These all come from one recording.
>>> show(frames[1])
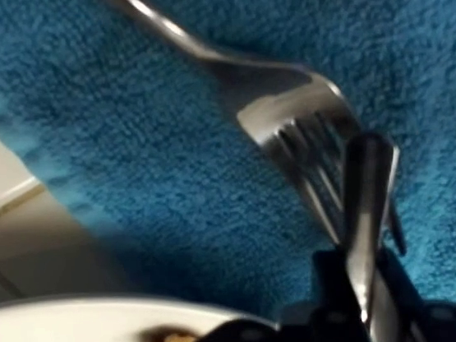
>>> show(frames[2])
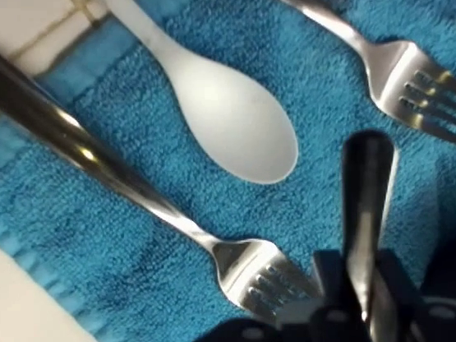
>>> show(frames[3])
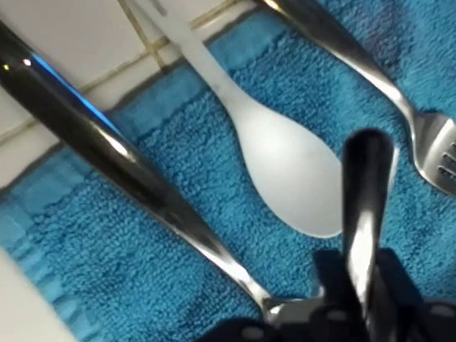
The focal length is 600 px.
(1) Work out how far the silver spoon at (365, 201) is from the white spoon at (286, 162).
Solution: It's about 8.5 cm.
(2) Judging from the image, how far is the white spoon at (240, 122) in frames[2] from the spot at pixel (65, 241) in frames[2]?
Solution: They're about 8.1 cm apart.
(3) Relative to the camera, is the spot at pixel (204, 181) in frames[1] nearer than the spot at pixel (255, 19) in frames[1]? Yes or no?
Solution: no
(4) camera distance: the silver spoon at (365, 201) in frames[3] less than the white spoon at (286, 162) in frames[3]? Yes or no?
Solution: yes
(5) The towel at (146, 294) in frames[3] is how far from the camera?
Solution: Maybe 21.5 cm.
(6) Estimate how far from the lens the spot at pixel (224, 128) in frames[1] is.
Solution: It's 16.0 cm away.
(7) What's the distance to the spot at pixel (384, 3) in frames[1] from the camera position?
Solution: That's 14.6 cm.
